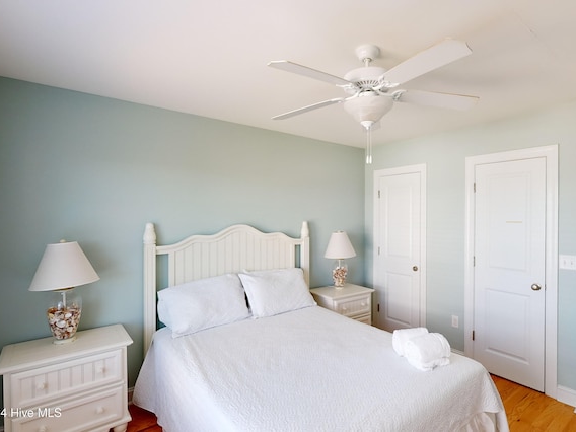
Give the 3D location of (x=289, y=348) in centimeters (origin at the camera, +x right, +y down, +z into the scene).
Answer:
(1, 86, 202)

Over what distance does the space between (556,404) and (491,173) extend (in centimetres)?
194

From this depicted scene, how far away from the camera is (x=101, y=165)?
2378 mm

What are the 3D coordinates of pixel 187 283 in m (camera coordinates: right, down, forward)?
(-0.82, 0.55, 2.57)

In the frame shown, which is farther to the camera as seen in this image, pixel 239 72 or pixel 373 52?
pixel 239 72

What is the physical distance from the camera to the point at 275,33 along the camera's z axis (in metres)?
1.51

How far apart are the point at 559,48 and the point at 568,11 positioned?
355mm

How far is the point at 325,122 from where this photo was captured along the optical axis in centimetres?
292

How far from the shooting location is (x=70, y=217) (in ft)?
7.41

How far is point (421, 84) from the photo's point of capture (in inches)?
78.8

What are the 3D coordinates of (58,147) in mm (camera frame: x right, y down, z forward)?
(-1615, -483, 2228)

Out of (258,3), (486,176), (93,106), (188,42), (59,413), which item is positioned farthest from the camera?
(486,176)

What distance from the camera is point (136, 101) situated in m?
2.48

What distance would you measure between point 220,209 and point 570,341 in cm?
308

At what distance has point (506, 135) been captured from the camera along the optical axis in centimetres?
273

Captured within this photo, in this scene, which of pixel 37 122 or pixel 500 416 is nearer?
pixel 500 416

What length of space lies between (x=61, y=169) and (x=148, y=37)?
4.15ft

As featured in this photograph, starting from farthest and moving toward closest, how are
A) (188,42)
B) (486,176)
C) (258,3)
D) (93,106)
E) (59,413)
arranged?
(486,176)
(93,106)
(59,413)
(188,42)
(258,3)

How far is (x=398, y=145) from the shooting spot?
144 inches

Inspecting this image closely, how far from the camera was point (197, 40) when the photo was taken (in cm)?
158

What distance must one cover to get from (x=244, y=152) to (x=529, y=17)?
229cm

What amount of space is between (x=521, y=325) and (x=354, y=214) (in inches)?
79.3

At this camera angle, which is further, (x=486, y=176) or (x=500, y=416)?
(x=486, y=176)
